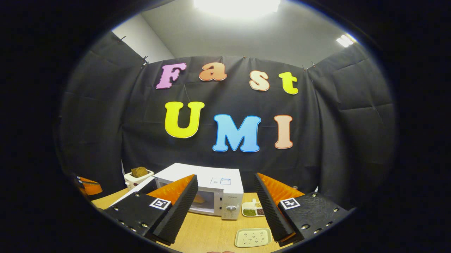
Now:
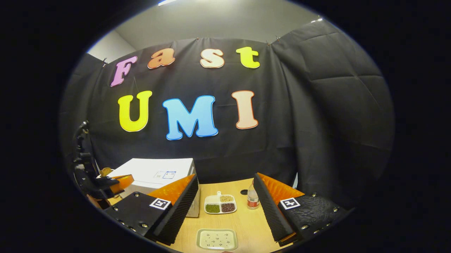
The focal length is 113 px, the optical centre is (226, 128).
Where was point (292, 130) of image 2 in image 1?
[319, 152]
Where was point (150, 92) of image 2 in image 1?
[202, 104]
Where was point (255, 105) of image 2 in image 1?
[292, 129]
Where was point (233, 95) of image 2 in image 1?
[275, 118]
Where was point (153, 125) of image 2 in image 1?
[200, 135]
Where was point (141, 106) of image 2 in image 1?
[192, 116]
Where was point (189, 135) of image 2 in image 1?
[234, 149]
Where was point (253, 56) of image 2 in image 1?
[293, 82]
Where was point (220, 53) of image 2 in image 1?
[266, 76]
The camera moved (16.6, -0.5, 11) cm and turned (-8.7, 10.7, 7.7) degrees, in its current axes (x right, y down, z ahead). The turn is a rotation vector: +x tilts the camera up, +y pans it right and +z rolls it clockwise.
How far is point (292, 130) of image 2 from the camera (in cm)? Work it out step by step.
Match in image 1: (319, 152)
Lens distortion: too large to triangulate
Depth ≈ 74.2 cm
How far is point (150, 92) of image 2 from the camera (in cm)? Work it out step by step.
Match in image 1: (202, 104)
Lens distortion: too large to triangulate
Depth ≈ 62.1 cm
